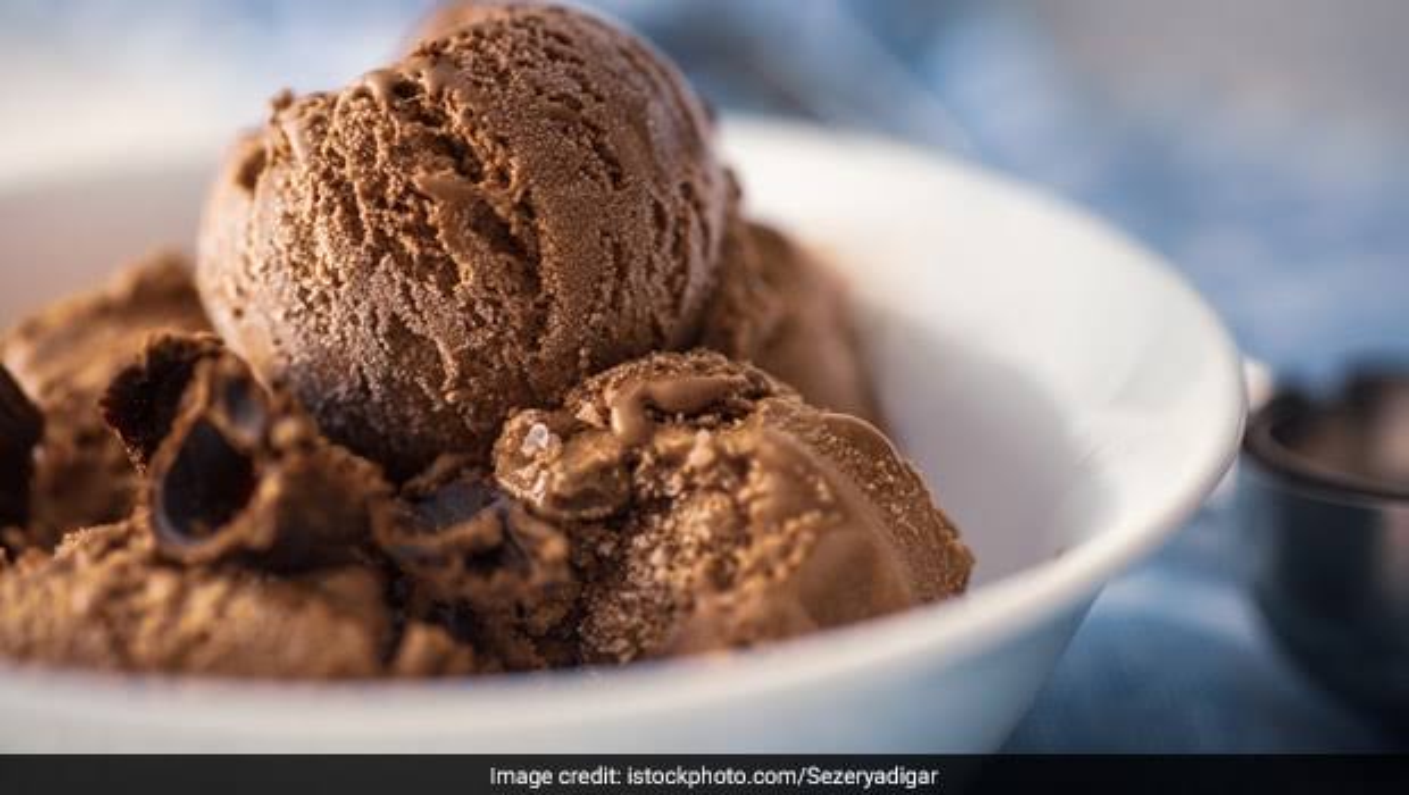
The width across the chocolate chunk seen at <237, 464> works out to 1.9 cm.
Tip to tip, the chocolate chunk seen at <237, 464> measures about 2.8 cm.
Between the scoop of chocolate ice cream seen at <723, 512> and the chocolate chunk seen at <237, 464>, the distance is 4.7 cm.
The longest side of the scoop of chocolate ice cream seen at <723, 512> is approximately 4.8 cm.
